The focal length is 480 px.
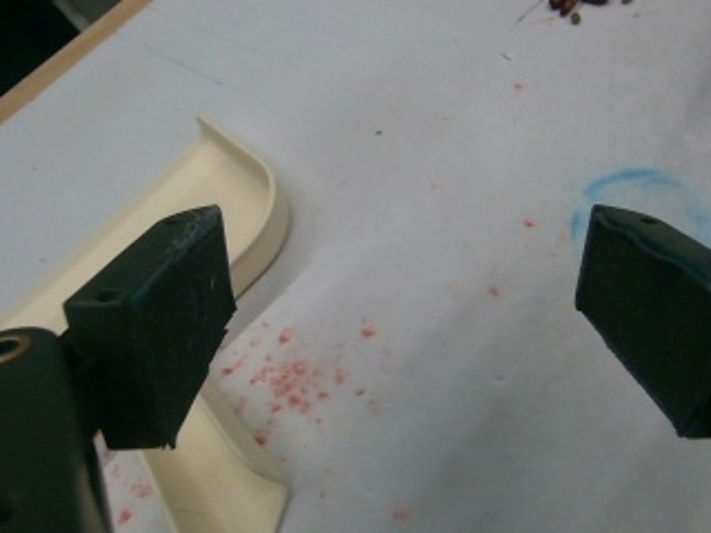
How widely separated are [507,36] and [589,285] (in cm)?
16.8

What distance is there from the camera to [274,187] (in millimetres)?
194

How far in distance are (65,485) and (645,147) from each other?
19.1cm

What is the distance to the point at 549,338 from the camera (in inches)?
5.78

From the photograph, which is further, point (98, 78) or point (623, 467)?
point (98, 78)

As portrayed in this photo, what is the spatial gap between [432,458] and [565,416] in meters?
0.040

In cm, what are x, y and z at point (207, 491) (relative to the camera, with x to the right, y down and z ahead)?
(-4.8, 7.4, 16.0)

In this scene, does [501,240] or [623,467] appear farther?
[501,240]

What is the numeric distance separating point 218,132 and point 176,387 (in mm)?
172

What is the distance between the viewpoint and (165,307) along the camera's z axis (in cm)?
7.9

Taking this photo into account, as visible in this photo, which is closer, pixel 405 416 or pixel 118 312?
pixel 118 312

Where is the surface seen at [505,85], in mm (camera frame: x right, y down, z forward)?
(66, -79, 207)

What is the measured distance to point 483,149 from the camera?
19.3 cm

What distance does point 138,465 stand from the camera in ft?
0.566

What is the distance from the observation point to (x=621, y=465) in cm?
12.4

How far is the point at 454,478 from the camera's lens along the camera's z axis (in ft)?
0.448

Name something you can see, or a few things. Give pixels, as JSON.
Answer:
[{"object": "faint blue ring", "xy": [643, 194]}, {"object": "cream dustpan", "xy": [229, 223]}]

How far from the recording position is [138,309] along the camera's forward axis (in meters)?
0.072
